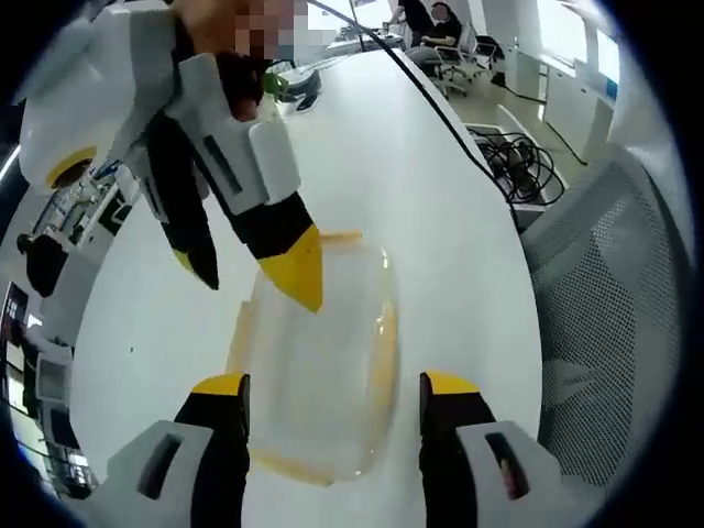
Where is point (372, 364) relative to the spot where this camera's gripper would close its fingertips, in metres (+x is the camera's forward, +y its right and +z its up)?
(0.074, 0.025, -0.038)

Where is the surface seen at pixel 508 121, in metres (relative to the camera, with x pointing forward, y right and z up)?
(0.410, 0.423, 0.381)

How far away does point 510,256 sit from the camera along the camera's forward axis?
0.688 ft

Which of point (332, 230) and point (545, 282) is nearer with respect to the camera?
point (545, 282)

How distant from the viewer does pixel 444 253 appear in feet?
0.766

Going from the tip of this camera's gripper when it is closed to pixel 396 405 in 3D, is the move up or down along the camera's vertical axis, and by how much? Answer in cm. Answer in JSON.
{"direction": "down", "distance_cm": 7.0}

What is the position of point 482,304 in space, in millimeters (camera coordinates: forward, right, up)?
(196, 130, -36)

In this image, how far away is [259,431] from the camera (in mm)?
185

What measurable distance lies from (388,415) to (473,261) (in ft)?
0.567

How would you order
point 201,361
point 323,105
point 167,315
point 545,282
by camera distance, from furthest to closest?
point 323,105
point 167,315
point 201,361
point 545,282

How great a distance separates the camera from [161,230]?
0.459m

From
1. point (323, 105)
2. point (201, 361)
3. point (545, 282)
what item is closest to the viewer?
point (545, 282)

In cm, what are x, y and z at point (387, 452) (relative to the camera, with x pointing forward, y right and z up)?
(15.3, 3.5, -16.1)

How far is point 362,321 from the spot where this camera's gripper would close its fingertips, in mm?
98

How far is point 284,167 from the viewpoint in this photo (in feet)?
0.229

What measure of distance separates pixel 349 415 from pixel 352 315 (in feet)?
0.321

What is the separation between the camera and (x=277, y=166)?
0.068 metres

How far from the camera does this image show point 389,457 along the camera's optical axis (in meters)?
0.150

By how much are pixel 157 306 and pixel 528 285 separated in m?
0.556

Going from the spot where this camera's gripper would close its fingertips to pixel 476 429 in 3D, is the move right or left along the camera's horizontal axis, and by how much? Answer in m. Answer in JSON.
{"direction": "right", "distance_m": 0.045}

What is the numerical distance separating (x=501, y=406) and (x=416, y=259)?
0.174 m

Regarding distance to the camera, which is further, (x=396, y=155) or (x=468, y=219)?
(x=396, y=155)

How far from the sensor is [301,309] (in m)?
0.244

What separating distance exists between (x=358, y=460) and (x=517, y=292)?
8.75 inches

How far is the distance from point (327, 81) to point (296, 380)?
0.957 metres

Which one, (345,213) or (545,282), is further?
(345,213)

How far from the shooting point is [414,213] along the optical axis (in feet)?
0.881
